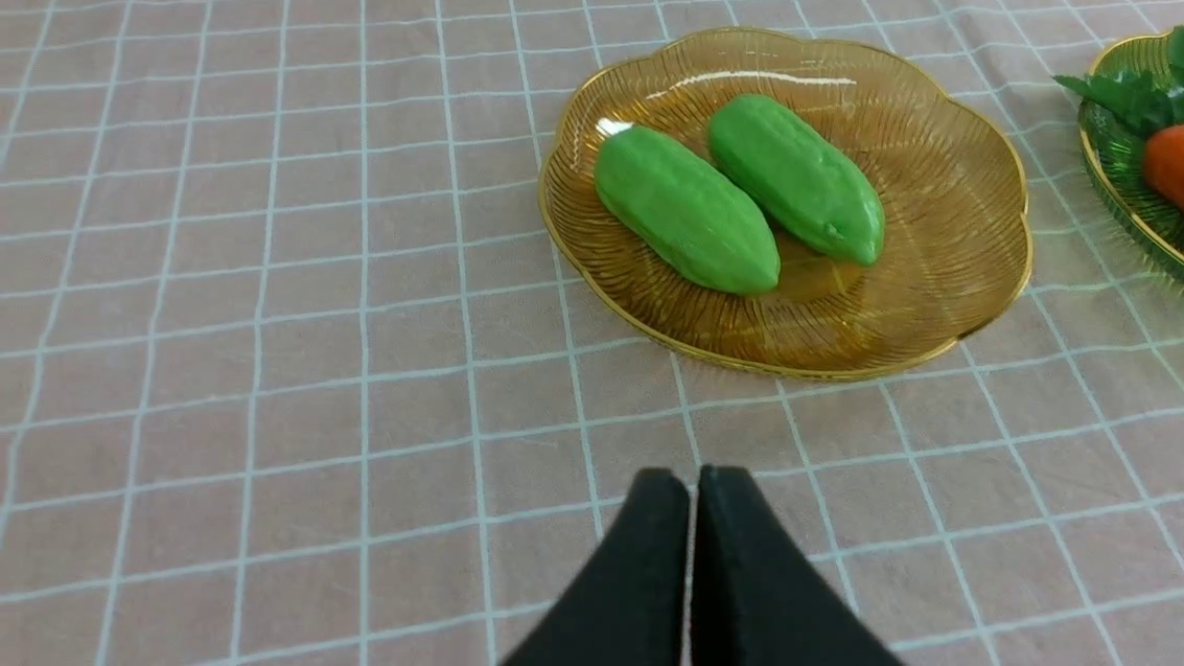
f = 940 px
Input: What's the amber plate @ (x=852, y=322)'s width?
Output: about 0.246 meters
